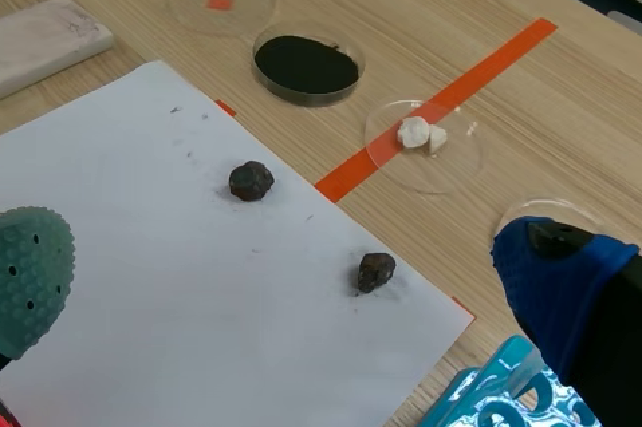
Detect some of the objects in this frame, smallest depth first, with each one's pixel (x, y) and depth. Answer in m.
dark rock: [375, 269]; 0.298 m
dark rock: [251, 181]; 0.324 m
clear petri dish: [559, 210]; 0.366 m
white rock: [413, 131]; 0.371 m
white rock: [437, 135]; 0.373 m
clear petri dish: [461, 158]; 0.381 m
petri dish with black powder: [302, 63]; 0.410 m

